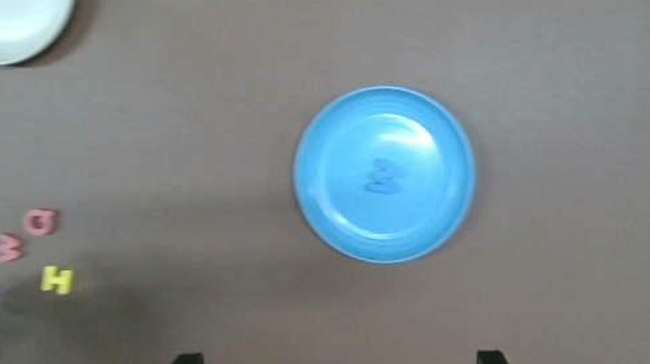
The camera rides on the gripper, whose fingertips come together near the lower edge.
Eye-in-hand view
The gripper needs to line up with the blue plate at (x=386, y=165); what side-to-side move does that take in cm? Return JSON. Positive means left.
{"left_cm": -2.7}

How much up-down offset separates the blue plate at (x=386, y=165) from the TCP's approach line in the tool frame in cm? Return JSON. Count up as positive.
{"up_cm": 2.5}

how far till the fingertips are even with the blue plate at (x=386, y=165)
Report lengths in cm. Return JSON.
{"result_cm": 42.5}

